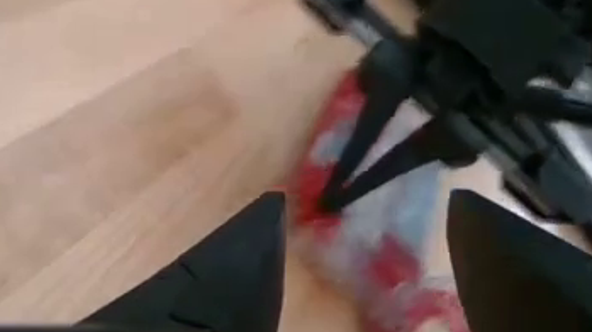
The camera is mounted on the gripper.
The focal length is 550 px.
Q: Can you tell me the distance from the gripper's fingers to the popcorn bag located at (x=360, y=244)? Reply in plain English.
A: About 8.4 inches straight-line.
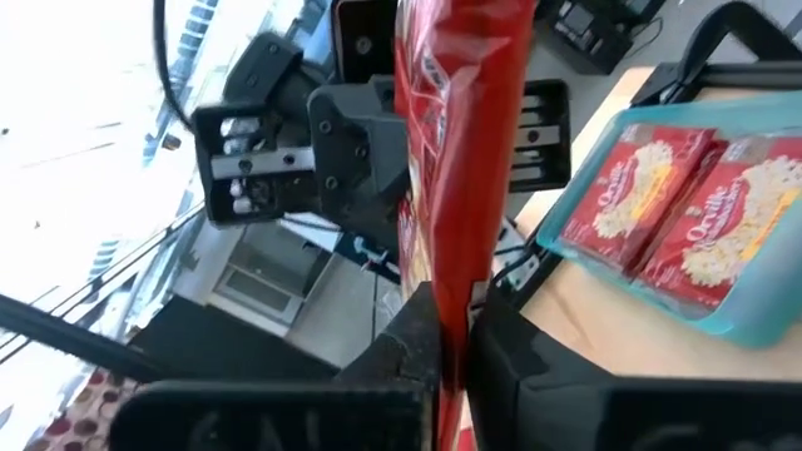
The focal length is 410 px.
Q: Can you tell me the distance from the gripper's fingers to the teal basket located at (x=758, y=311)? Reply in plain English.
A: About 11.0 inches straight-line.
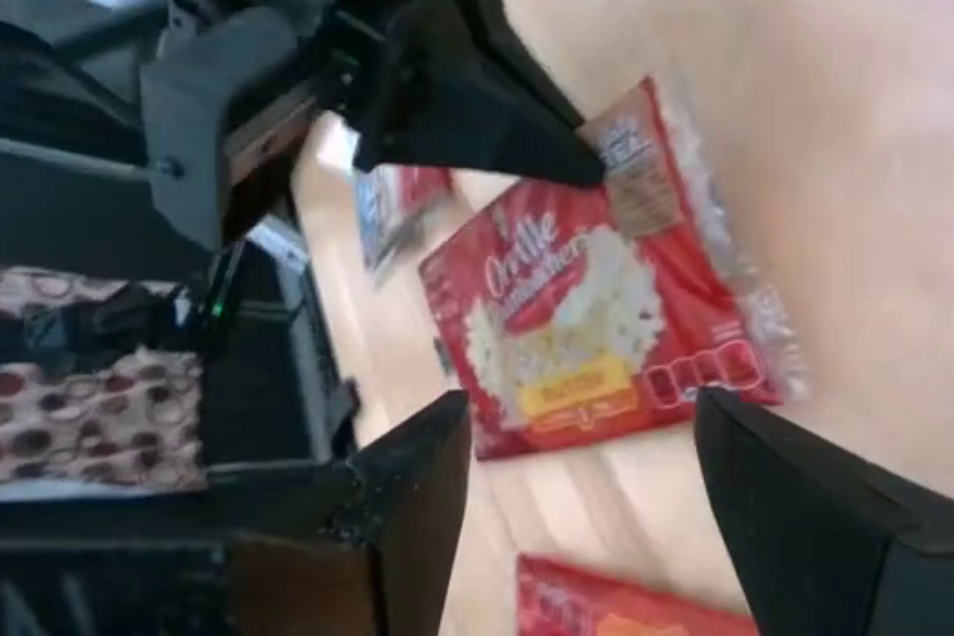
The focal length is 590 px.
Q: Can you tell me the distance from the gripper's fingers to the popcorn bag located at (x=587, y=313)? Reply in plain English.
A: About 4.2 inches straight-line.
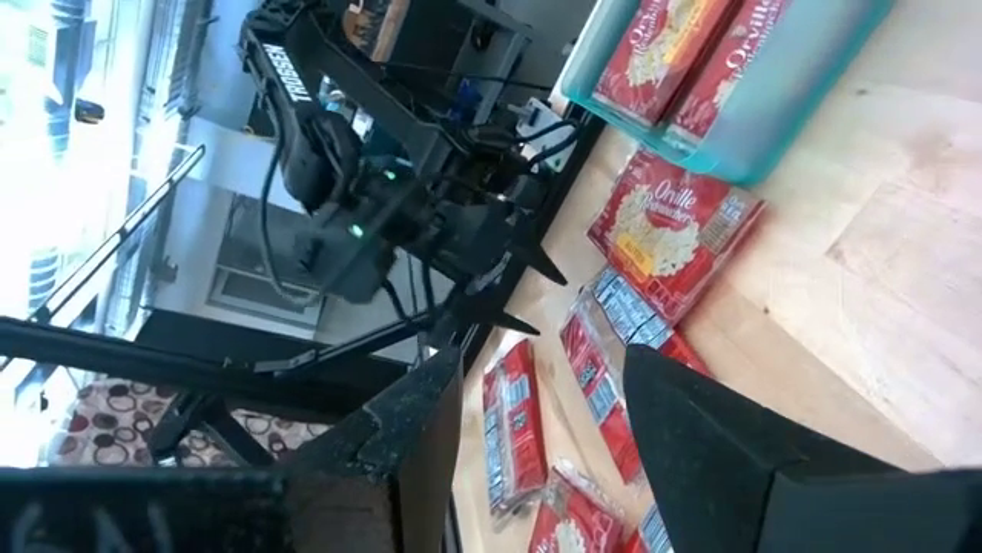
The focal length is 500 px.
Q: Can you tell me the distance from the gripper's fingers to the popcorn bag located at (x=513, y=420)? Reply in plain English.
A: About 16.6 inches straight-line.
